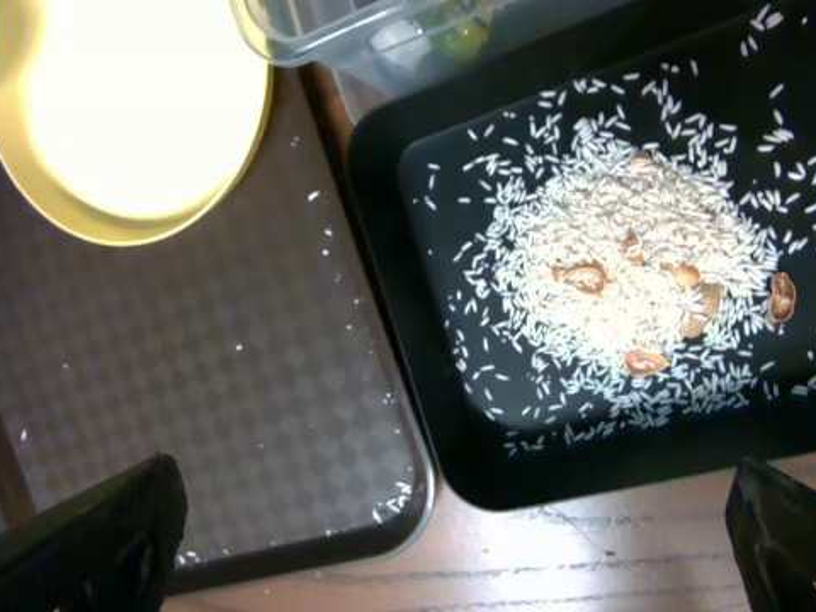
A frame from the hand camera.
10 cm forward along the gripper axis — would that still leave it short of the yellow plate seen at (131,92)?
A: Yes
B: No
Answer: A: Yes
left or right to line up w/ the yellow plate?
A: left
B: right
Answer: A: left
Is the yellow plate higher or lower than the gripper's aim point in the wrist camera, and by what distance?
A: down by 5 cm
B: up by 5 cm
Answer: B: up by 5 cm
